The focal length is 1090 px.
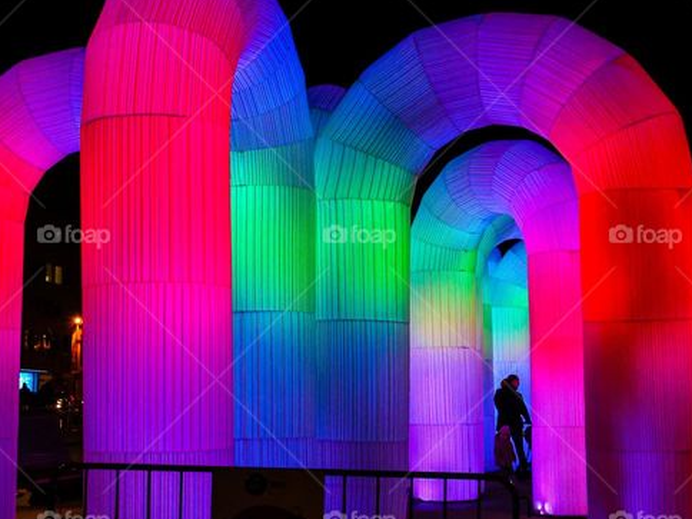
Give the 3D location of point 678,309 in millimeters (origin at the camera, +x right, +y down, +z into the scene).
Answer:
(2917, 439, 9576)

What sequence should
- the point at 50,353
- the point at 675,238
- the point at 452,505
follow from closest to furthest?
the point at 675,238
the point at 452,505
the point at 50,353

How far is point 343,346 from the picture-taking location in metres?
10.9

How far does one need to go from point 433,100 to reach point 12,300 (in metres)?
4.75

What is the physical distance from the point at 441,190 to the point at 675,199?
6216 mm

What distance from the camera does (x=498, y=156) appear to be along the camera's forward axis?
14.8m

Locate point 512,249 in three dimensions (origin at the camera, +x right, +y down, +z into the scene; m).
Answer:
(3.19, -0.19, 20.87)

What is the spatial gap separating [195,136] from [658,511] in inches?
202

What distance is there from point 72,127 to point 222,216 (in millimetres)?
3715

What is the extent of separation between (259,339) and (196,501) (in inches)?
123

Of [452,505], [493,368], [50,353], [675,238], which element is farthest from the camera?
[50,353]

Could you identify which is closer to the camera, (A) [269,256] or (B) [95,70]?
(B) [95,70]

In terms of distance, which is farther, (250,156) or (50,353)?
(50,353)

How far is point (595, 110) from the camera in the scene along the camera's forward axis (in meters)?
9.95

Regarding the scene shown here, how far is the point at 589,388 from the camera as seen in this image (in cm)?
995

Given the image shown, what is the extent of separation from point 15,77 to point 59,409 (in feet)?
78.8

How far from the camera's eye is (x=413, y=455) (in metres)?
15.1

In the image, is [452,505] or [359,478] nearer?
[359,478]

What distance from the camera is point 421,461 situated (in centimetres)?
1505

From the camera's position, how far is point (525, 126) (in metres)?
11.2

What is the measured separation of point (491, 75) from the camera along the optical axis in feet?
34.3

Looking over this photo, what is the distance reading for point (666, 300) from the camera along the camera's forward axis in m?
9.58

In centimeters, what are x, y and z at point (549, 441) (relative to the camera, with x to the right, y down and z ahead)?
(266, 237, 1420)
